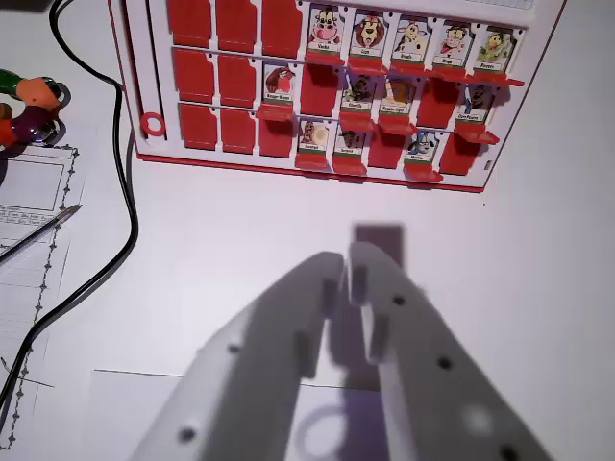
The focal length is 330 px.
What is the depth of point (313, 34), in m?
0.25
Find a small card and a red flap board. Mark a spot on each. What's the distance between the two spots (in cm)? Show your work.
Small card: at (279, 77), depth ≈ 26.7 cm
Red flap board: at (195, 31), depth ≈ 24.5 cm
Gap in the image plane ≈ 6.4 cm
Depth gap = 26.7 - 24.5 = 2.2 cm
Distance = √(gap in the image plane² + depth gap²) = √(6.4² + 2.2²) = 6.8 cm
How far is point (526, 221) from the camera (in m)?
0.31
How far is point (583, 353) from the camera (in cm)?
28.5
